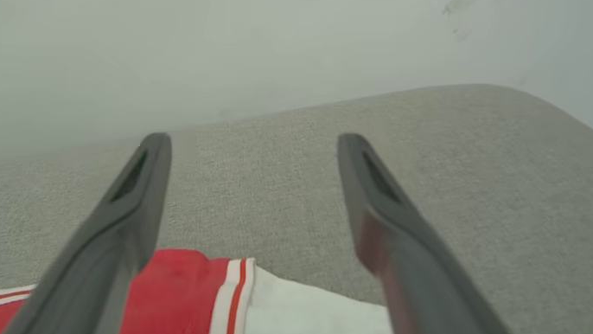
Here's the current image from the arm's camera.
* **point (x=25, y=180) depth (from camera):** 36.8 cm.
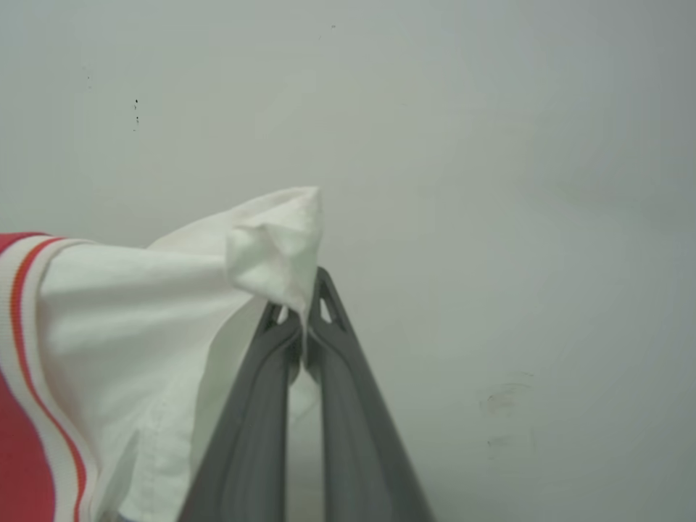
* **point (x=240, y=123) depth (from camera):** 50.1 cm.
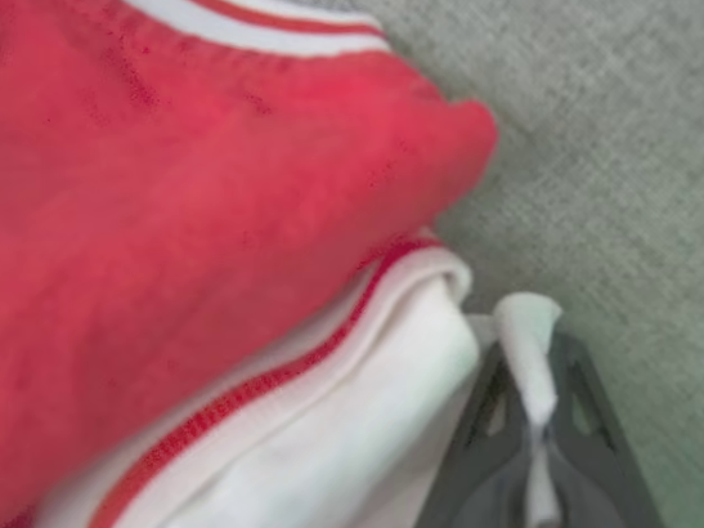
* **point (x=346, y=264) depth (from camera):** 7.9 cm.
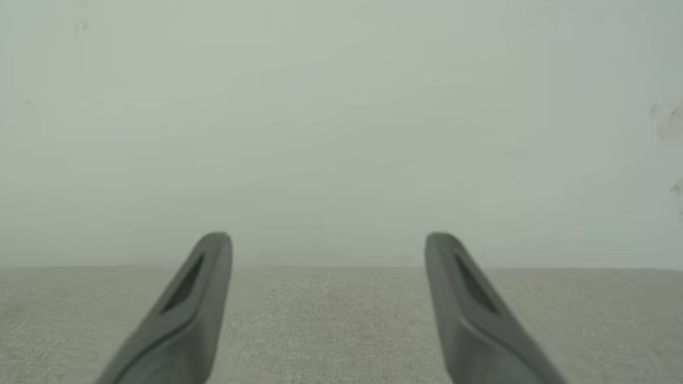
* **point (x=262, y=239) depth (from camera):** 68.5 cm.
